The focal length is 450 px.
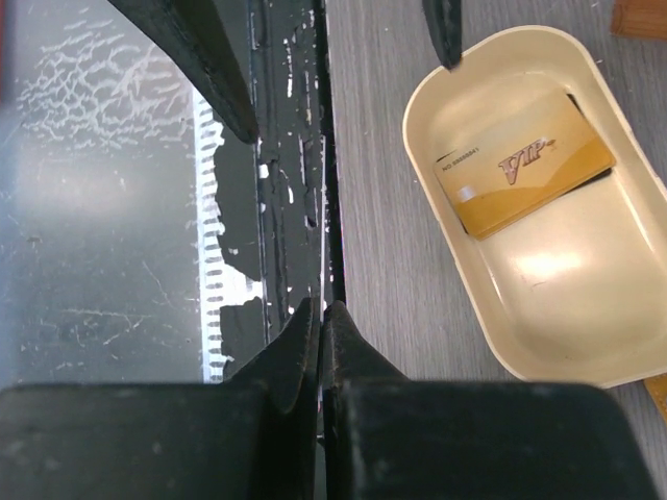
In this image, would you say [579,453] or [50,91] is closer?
[579,453]

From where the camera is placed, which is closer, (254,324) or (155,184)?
(254,324)

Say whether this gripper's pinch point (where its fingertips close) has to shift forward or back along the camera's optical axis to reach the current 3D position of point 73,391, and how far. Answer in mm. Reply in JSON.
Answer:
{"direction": "back", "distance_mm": 116}

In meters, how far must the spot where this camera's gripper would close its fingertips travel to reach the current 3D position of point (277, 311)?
0.203

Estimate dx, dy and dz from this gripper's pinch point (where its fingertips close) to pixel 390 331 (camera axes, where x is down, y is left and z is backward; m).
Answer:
(0.035, -0.043, -0.156)

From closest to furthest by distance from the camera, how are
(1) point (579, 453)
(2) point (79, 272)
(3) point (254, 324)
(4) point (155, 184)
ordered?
(1) point (579, 453), (3) point (254, 324), (4) point (155, 184), (2) point (79, 272)

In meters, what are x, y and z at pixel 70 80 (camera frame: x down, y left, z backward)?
(-0.187, 0.291, -0.493)

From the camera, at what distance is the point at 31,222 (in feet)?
1.658

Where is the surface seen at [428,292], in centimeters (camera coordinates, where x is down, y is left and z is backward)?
(2.8, -6.2, -29.5)

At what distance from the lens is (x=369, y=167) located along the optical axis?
323mm

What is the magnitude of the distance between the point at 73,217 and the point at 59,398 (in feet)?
1.665

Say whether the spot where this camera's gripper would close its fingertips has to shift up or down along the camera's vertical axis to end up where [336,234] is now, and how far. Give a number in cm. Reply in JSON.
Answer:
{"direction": "up", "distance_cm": 3.1}

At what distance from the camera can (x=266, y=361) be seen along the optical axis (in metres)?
0.092

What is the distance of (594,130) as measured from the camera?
0.824 feet

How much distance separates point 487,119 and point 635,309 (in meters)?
0.138

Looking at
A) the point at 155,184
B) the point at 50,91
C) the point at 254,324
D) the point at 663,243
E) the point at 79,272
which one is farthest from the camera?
the point at 50,91

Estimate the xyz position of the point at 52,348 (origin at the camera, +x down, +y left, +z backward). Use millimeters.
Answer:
(104, 298, -470)

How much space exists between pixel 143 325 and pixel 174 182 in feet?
0.438

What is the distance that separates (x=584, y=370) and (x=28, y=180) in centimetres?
57.8

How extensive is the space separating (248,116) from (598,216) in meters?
0.206

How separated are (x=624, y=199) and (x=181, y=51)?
0.782 feet

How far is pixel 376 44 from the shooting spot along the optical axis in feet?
1.075

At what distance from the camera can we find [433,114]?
28.5 centimetres

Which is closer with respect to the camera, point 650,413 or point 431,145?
point 650,413

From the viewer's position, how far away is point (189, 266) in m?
0.389

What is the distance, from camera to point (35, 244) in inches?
19.61

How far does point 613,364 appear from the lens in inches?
9.39
